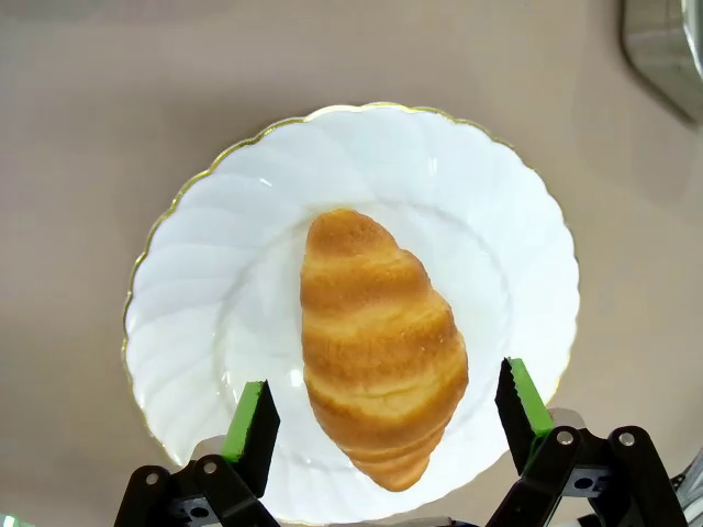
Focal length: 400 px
The spot at (559, 307) sits 192 millimetres from the camera.
The camera depth at the bread at (379, 346) is 139 millimetres.
The camera is separated from the spot at (243, 82) by 138 millimetres.
Going straight from the bread at (379, 346) to the spot at (559, 307) covers 114 millimetres.
For the spot at (58, 292) versus the spot at (119, 448), the deeper object is the spot at (119, 448).
Looking through the camera, the spot at (510, 458) is about 249 millimetres away.
